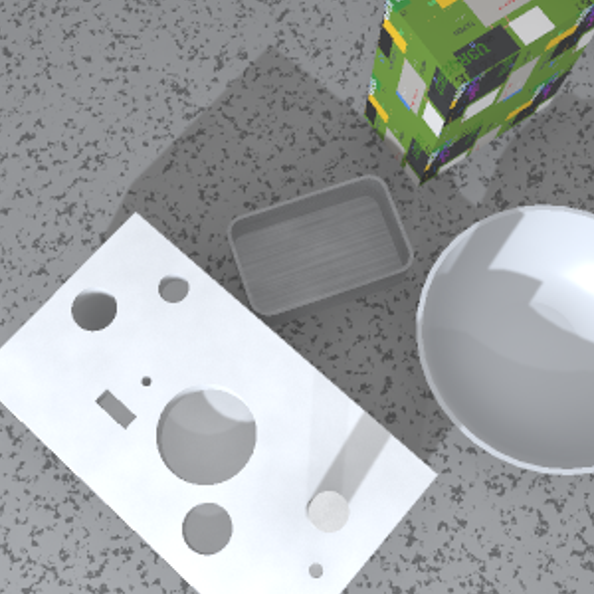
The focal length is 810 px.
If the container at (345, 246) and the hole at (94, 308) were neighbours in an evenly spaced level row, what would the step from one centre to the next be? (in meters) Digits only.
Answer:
0.128
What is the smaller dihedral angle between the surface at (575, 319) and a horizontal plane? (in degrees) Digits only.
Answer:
7
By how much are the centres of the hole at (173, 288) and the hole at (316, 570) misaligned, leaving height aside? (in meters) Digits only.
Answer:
0.156
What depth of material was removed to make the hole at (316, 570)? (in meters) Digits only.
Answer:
0.003
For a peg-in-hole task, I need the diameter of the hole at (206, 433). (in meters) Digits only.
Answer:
0.050
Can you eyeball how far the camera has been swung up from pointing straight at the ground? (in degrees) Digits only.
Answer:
15
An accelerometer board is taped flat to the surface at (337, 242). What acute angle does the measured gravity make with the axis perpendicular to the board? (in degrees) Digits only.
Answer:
0
